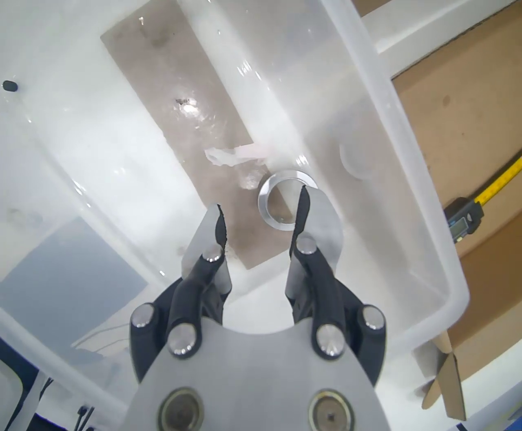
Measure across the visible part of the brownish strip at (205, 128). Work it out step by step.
Real size ≈ 21.4 cm
Edges: (133, 13), (282, 250)
Size in pixels = √((282 − 133)² + (250 − 13)²) = 280 px
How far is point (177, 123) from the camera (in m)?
0.144
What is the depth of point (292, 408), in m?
0.045
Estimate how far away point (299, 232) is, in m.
0.097
